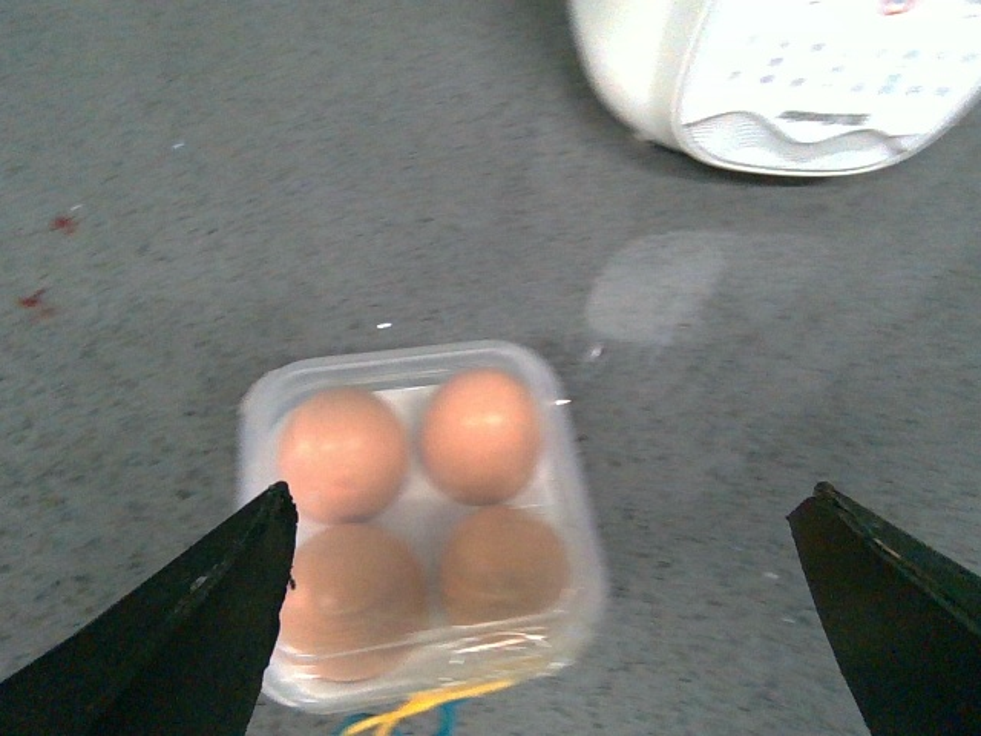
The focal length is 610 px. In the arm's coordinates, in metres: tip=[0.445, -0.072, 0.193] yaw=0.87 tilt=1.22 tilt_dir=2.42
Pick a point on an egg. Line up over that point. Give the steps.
Egg: at (342, 440)
Where the gripper would land: (493, 655)
Error right in the image ≈ -0.047 m
Error up in the image ≈ 0.049 m
Image right, in the arm's axes = (cos(yaw), sin(yaw)) = (cos(0.87), sin(0.87)) = (0.645, 0.764)
Image up, in the arm's axes = (-sin(yaw), cos(yaw)) = (-0.764, 0.645)
Move = error right × image right + error up × image up = -0.047 × (0.645, 0.764) + 0.049 × (-0.764, 0.645) = (-0.068, -0.004) m
New position = tip + move = (0.445, -0.072) + (-0.068, -0.004) = (0.377, -0.076) m
Length of the move = √((-0.068)² + (-0.004)²) = 0.068 m
Lined up before moving (within 0.02 m)? 0.068 ≥ 0.02, so no
